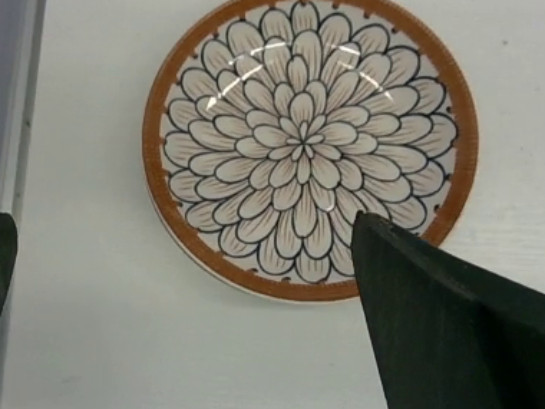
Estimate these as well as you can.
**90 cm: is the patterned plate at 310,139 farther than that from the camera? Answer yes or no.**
No

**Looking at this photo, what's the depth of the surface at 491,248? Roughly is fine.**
41 cm

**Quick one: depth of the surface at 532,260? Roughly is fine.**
41 cm

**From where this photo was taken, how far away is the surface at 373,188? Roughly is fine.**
37 cm

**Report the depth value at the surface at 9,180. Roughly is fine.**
44 cm

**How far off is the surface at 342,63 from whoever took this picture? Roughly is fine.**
38 cm

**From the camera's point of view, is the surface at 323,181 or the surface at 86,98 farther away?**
The surface at 86,98

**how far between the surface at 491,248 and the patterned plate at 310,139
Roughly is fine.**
15 cm

